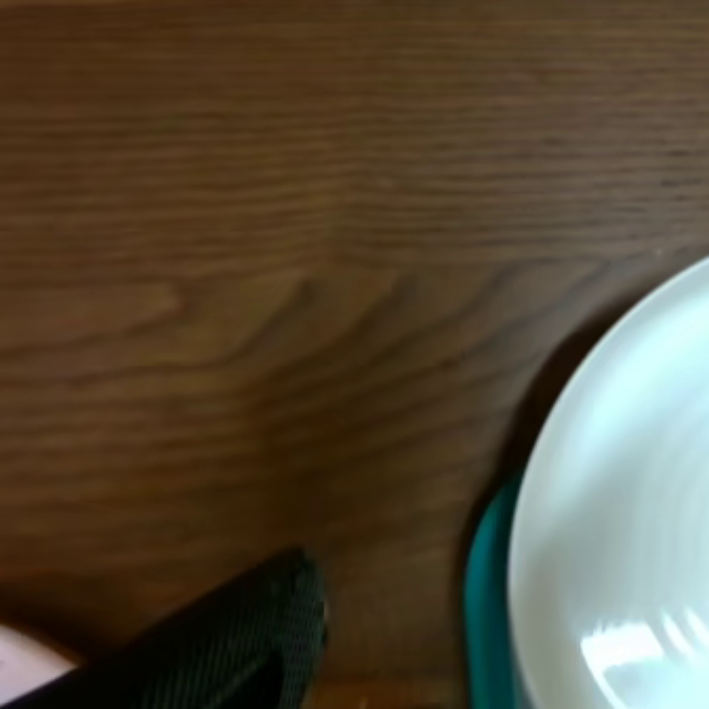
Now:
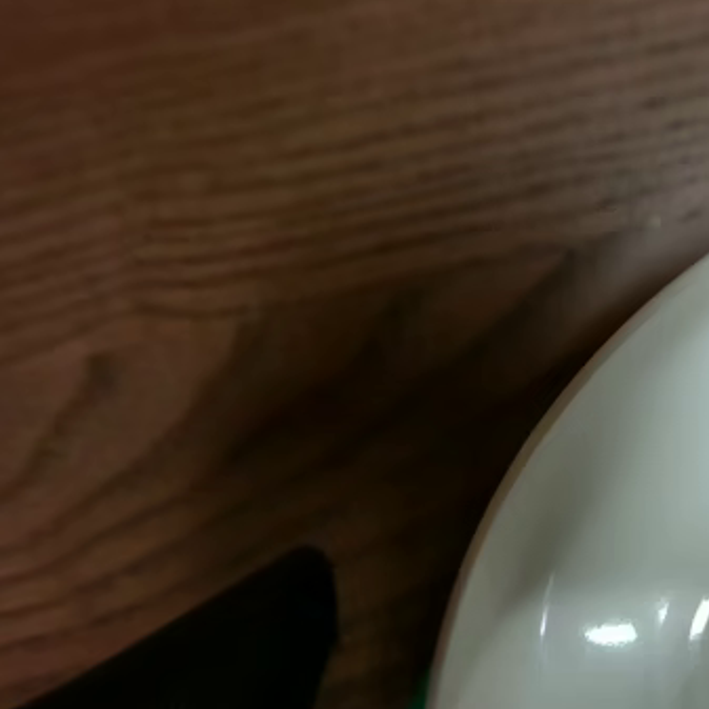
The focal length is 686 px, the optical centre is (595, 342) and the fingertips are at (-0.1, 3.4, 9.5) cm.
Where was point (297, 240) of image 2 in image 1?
[443, 230]
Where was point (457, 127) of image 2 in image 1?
[551, 178]
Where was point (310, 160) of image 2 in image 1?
[460, 183]
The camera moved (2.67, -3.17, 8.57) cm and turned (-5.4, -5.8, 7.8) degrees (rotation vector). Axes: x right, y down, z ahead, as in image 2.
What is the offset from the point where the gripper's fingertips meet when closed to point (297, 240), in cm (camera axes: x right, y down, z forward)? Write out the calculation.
In image 1: (443, 230)
Lens distortion: small
Corrected for the turn = (443, 230) rotated by (5.4, 5.8, -7.8) degrees = (494, 182)
Parallax in x = 494 - 297 = 197 px
Pixels from centre = 494 - 595 = -101 px
Depth = (focal length * move right - pixels from centre * move ahead) / parallax = (686 * 2.67 - (-101) * 8.57) / 197 = (1831.62 - (-865.57)) / 197 = 2697.19 / 197 = 13.7 cm
Right of the camera = (x - centre x) * depth / focal length = (297 - 595) * 13.7 / 686 = -6.0 cm
Down from the camera = (y - centre y) * depth / focal length = (240 - 342) * 13.7 / 686 = -2.0 cm
From the fingertips = (right, down, depth) - fingertips = (-6.0, -2.0, 13.7) - (-0.1, 3.4, 9.5) = (-5.9, -5.4, 4.2) cm
Would closing now pinch that exact spot? no
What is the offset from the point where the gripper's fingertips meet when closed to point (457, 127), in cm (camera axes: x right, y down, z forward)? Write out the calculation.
In image 1: (551, 178)
Lens distortion: small
Corrected for the turn = (551, 178) rotated by (5.4, 5.8, -7.8) degrees = (593, 112)
Parallax in x = 593 - 457 = 136 px
Pixels from centre = 593 - 595 = -2 px
Depth = (focal length * move right - pixels from centre * move ahead) / parallax = (686 * 2.67 - (-2) * 8.57) / 136 = (1831.62 - (-17.14)) / 136 = 1848.76 / 136 = 13.6 cm
Right of the camera = (x - centre x) * depth / focal length = (457 - 595) * 13.6 / 686 = -2.7 cm
Down from the camera = (y - centre y) * depth / focal length = (127 - 342) * 13.6 / 686 = -4.3 cm
From the fingertips = (right, down, depth) - fingertips = (-2.7, -4.3, 13.6) - (-0.1, 3.4, 9.5) = (-2.6, -7.7, 4.1) cm
Would closing now pinch that exact spot? no
